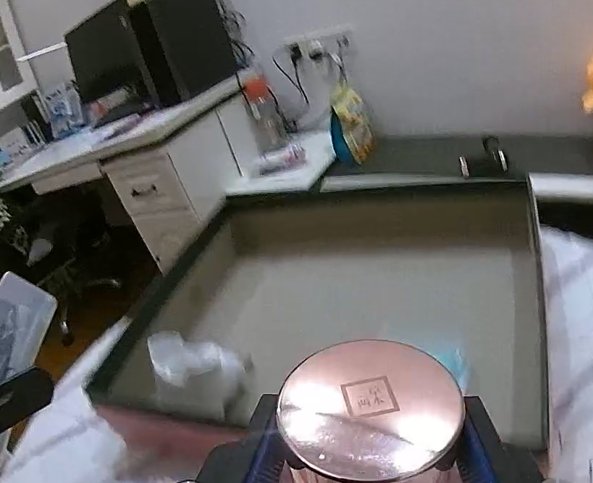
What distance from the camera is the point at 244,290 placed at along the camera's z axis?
0.390 meters

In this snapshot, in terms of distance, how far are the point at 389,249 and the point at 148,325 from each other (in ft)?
0.677

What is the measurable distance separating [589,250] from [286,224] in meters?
0.266

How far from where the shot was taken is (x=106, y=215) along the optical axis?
225.7 cm

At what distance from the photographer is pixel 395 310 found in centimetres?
31.0

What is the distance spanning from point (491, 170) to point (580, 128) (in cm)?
38.6

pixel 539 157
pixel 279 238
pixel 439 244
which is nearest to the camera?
pixel 439 244

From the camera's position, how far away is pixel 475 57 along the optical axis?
115.7 centimetres

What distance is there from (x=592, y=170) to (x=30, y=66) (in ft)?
8.689

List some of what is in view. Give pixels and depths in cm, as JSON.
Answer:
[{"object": "rose-gold metal jar", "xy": [370, 451], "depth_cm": 8.6}]

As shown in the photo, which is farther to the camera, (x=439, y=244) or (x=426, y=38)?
(x=426, y=38)

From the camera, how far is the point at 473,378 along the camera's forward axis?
0.239 meters

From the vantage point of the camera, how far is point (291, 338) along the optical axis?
1.051 feet

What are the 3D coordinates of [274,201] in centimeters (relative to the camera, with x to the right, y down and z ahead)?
(-2.1, -3.6, 41.3)

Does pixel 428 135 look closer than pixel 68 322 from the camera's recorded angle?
Yes

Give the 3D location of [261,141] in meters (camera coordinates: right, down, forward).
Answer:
(-0.127, -0.342, 1.512)

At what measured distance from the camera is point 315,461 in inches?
3.42

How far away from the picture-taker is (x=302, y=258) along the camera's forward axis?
0.401 meters
